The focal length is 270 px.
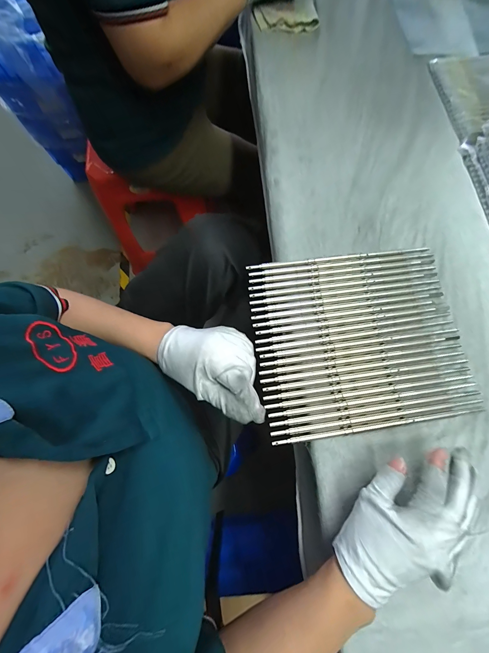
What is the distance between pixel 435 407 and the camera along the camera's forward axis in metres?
0.323

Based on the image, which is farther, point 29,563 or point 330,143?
point 330,143

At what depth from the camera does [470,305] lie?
36.6 cm

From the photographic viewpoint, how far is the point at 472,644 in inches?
10.35

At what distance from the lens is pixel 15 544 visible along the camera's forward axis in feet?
0.463

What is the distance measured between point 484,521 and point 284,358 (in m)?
0.286

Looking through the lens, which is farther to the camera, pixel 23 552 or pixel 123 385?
pixel 123 385

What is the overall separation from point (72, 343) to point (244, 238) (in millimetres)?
282

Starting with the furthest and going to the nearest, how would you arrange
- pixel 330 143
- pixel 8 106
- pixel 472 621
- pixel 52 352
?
pixel 8 106, pixel 330 143, pixel 472 621, pixel 52 352

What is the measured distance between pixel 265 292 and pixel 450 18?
26.35 inches

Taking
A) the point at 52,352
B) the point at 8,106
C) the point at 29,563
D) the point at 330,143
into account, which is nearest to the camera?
the point at 29,563

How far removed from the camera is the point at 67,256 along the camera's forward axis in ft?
4.352

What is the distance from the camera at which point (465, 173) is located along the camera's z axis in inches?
16.77

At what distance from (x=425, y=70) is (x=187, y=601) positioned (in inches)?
31.98

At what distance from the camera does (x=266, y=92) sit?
1.422 ft

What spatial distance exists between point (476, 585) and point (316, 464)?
0.200 metres

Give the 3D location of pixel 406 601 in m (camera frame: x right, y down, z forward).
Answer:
(0.166, 0.283, 0.273)

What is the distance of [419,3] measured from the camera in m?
0.510

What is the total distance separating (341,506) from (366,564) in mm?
61

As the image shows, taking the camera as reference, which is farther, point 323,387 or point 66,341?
point 323,387

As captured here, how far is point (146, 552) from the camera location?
181 millimetres

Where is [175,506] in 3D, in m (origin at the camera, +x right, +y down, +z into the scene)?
(-0.056, 0.147, 0.216)

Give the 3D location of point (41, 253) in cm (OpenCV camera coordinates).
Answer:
(-102.0, -36.7, 133.5)
